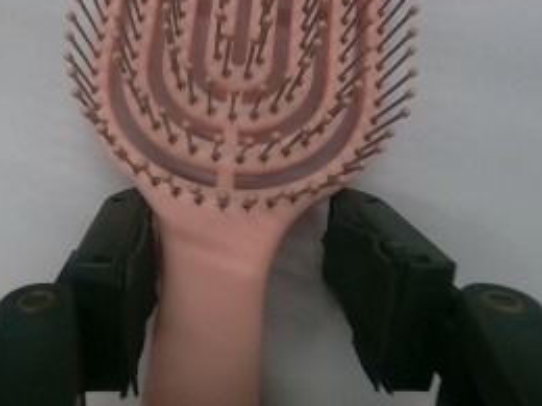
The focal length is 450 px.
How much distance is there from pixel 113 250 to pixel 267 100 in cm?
3.9

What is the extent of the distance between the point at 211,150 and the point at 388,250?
0.114 ft

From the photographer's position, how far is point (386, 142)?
4.66 inches

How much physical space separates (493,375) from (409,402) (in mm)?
59

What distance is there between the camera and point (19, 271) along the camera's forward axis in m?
0.102

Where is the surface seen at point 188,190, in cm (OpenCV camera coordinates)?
(-1.5, -0.2, 8.1)

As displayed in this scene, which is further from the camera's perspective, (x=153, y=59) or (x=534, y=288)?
(x=534, y=288)

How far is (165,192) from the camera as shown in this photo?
0.266 ft

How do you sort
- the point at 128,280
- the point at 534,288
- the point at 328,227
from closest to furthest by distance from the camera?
the point at 128,280 < the point at 328,227 < the point at 534,288

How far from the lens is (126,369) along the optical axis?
68 mm

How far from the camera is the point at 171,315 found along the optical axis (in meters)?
0.078

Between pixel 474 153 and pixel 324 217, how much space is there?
42mm

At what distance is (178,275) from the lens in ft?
0.258

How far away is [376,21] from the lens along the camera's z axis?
0.278 feet

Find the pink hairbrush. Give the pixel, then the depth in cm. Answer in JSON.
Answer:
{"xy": [234, 98], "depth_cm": 8.3}

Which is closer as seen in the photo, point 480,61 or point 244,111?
point 244,111

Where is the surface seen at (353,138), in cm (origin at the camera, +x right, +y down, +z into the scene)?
(1.4, -1.2, 8.4)

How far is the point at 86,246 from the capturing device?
69 mm
